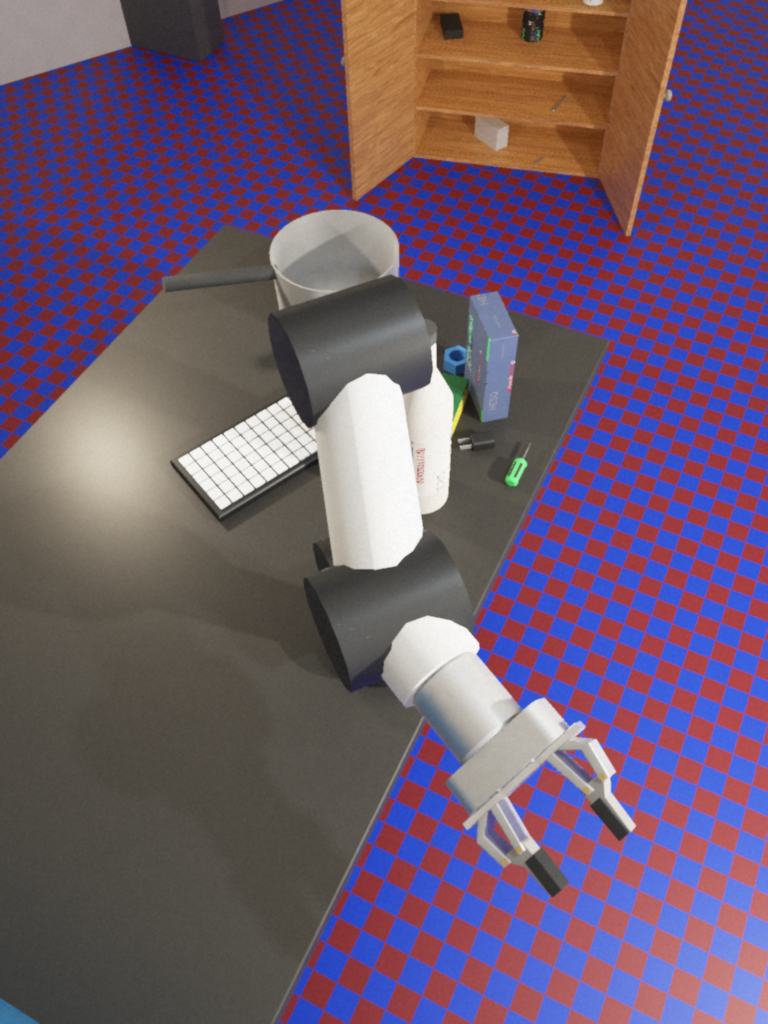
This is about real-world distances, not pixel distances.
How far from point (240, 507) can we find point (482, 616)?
2.418 feet

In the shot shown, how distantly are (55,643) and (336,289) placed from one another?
28.80 inches

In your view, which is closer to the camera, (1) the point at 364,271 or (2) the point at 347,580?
(2) the point at 347,580

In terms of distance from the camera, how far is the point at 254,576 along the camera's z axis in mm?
1147

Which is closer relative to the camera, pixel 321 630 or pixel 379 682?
pixel 321 630

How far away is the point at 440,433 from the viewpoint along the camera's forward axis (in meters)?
1.08

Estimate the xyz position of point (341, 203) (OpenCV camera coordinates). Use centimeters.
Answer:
(-12.6, -91.6, 261.3)

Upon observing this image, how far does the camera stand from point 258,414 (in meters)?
1.29

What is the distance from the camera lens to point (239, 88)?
9.874 ft

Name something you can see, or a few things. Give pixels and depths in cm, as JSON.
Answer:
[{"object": "screwdriver", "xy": [517, 469], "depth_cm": 121.8}, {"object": "keyboard", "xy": [249, 459], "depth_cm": 124.1}]

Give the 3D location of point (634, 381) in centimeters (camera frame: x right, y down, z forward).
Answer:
(61.5, -32.0, 216.0)

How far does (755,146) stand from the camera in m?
2.74

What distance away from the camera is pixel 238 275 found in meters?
1.31

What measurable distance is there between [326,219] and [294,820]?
93.3 centimetres

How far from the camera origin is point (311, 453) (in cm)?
124.7

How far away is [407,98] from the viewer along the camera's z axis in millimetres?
2566

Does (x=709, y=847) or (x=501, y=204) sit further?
(x=501, y=204)

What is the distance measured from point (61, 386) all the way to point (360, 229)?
3.579 feet
